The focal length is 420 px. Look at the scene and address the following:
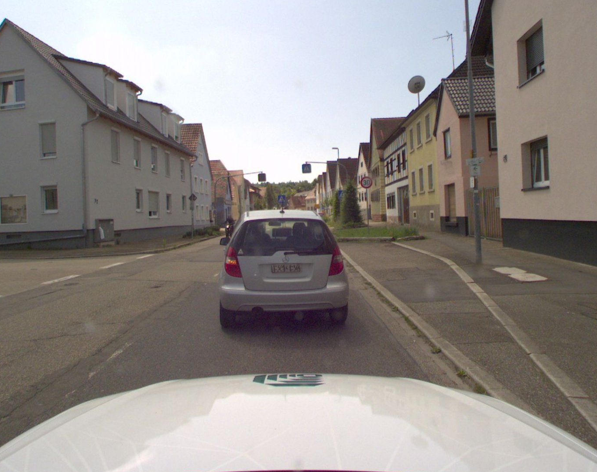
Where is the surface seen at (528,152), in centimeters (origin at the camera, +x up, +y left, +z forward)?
(228, -626, 1173)

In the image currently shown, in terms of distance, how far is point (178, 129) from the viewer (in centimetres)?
3317

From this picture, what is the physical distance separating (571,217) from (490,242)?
16.7 ft

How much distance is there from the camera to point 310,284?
5549 millimetres

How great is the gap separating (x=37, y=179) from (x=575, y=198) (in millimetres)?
21595

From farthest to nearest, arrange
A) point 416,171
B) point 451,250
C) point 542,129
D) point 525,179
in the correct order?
point 416,171 > point 451,250 > point 525,179 > point 542,129

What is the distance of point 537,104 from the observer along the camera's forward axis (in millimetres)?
10726

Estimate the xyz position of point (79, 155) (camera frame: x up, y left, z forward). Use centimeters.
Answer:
(377, 1046, 1950)

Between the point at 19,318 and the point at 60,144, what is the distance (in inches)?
632

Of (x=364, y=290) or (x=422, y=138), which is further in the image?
(x=422, y=138)

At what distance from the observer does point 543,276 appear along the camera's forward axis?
8.14 meters

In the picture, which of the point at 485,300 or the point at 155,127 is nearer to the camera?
the point at 485,300

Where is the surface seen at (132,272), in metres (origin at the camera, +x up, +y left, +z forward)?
(-0.99, 4.64, 11.60)

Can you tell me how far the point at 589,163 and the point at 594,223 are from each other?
1.20m

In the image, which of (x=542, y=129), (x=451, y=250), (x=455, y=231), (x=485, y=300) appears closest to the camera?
(x=485, y=300)

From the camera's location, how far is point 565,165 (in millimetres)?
9659

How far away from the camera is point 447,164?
68.1 ft

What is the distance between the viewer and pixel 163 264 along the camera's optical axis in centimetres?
1327

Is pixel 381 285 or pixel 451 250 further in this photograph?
pixel 451 250

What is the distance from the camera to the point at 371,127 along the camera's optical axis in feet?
157

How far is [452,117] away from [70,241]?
18.8 meters

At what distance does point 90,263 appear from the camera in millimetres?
14453

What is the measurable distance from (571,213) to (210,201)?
36657 millimetres
